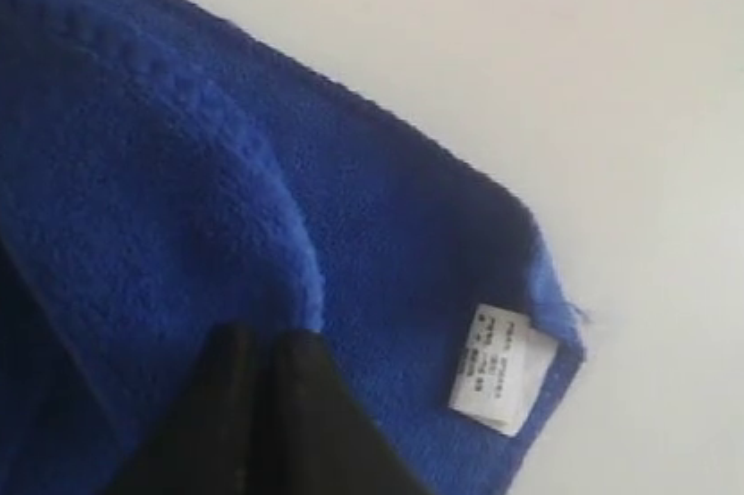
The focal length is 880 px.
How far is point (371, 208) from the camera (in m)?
0.215
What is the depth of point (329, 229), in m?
0.212
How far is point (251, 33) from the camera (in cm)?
22.8
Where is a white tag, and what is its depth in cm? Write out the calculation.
Location: (507, 356)
Endpoints: (480, 421), (522, 314)
Apparent size = sqrt((522 - 480)**2 + (421 - 314)**2) = 115 px
True size ~ 2.7 cm
Depth = focal length * true size / apparent size = 880 * 2.7 / 115 = 20.7 cm
